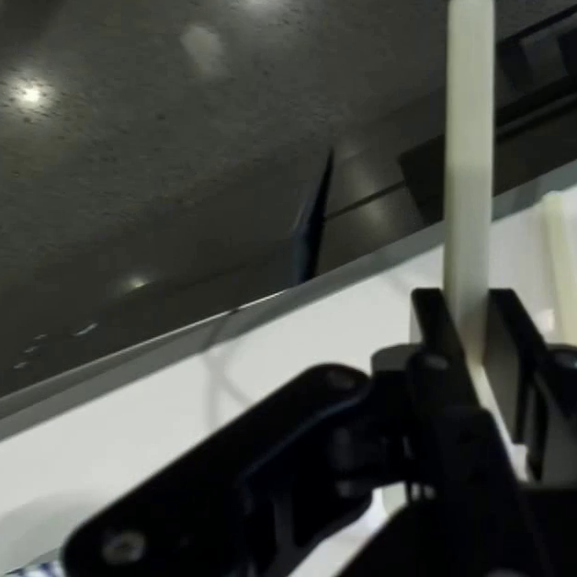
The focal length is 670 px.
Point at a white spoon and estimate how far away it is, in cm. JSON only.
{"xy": [469, 127], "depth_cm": 15.3}
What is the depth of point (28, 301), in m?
1.233
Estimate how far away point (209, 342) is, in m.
0.333
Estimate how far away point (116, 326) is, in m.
0.398
